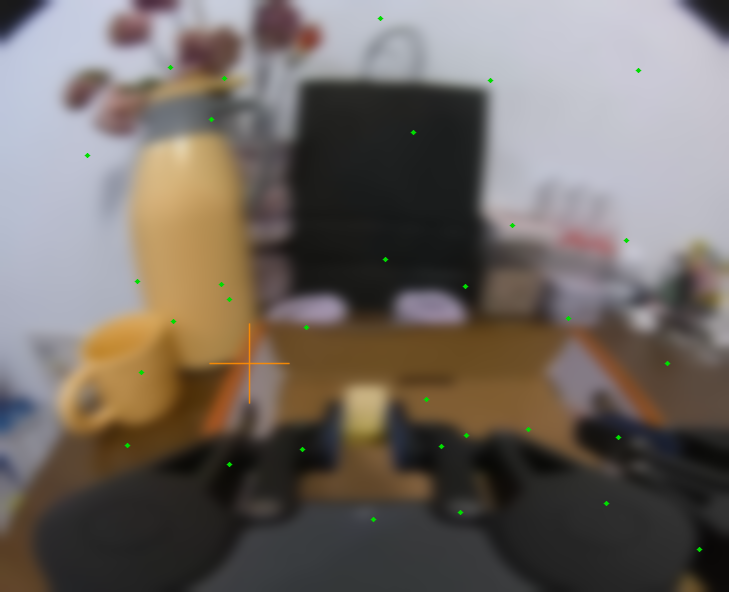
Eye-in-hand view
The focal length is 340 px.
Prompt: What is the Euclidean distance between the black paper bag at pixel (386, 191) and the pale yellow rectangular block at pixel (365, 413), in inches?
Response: roughly 14.0 inches

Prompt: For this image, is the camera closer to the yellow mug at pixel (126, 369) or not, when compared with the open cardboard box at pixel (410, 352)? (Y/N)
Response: Y

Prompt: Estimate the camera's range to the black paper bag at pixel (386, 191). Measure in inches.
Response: roughly 16.5 inches

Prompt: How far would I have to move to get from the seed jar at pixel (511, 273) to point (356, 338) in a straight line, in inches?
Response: roughly 10.9 inches

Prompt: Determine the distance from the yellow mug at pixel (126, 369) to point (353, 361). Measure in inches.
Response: roughly 8.5 inches

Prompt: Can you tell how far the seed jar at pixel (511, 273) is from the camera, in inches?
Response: roughly 17.9 inches

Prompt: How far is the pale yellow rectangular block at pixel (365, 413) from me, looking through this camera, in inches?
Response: roughly 5.5 inches

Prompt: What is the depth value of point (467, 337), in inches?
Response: roughly 12.6 inches

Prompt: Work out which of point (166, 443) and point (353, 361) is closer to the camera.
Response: point (166, 443)

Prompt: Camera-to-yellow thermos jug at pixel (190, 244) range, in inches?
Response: roughly 11.4 inches

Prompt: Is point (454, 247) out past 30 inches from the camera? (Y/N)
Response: N

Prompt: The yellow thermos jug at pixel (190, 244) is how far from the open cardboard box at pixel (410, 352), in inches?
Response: roughly 9.5 inches

